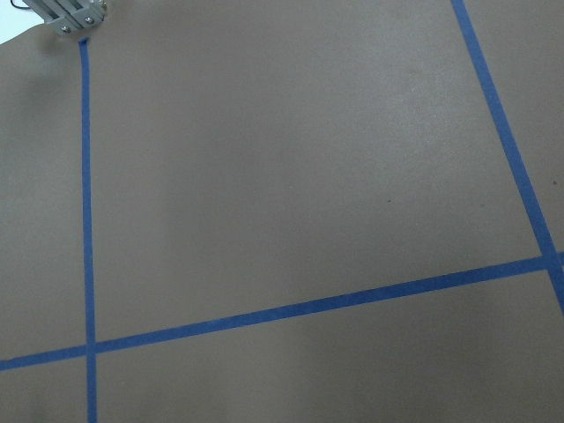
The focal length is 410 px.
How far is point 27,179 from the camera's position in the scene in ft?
1.500

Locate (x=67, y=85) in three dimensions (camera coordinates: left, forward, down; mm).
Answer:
(253, 478, -146)

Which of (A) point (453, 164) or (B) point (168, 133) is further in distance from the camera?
(B) point (168, 133)

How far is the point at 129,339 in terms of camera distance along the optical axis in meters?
0.373

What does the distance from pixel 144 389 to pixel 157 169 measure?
0.207m

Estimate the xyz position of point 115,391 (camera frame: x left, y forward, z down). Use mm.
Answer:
(149, 364, 163)

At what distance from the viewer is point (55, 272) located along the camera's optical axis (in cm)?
41.4

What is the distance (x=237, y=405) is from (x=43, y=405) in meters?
0.194

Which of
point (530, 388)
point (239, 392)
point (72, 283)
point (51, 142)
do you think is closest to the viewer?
point (530, 388)

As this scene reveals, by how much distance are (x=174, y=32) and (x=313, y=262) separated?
0.305m

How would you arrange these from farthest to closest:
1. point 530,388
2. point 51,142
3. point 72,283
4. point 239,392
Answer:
point 51,142 > point 72,283 > point 239,392 > point 530,388

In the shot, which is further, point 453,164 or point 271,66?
point 271,66

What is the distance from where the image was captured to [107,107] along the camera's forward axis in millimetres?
453

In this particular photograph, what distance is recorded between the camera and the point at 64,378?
14.99 inches

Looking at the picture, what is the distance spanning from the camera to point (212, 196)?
38.9 cm

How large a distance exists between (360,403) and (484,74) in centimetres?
29.0

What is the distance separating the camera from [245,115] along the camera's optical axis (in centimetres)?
40.3

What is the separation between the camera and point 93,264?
15.93 inches

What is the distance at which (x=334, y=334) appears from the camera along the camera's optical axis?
32.7cm

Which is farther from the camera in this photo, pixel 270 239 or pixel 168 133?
pixel 168 133

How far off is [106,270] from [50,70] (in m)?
0.269

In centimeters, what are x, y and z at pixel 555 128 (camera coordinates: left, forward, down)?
(-21.8, 32.2, -6.5)

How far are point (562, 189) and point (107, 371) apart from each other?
16.27 inches
